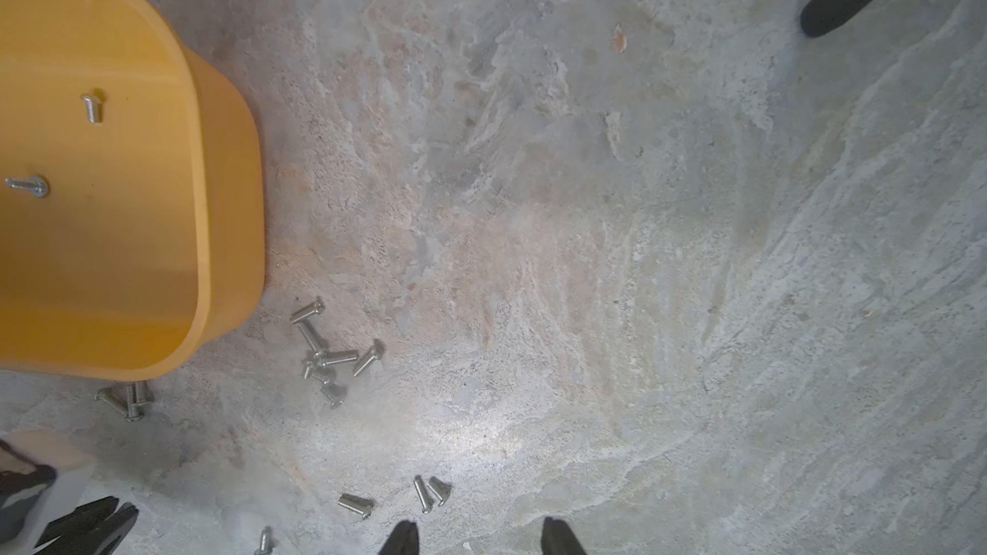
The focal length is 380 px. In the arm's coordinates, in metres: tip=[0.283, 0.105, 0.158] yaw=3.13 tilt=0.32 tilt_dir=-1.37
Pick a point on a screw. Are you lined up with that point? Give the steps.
Screw: pixel (262, 550)
Spot straight below the gripper: (498, 368)
Error right in the image ≈ -0.169 m
Error up in the image ≈ -0.132 m
Image right, in the arm's axes = (cos(yaw), sin(yaw)) = (cos(3.13), sin(3.13)) = (-1.000, 0.012)
Image up, in the arm's axes = (-sin(yaw), cos(yaw)) = (-0.012, -1.000)
Move = error right × image right + error up × image up = -0.169 × (-1.000, 0.012) + (-0.132) × (-0.012, -1.000) = (0.171, 0.130) m
Goal = tip + move = (0.283, 0.105) + (0.171, 0.130) = (0.454, 0.235) m
Distance to move = √(0.171² + 0.130²) = 0.215 m
Lined up (within 0.02 m)? 0.215 ≥ 0.02, so no
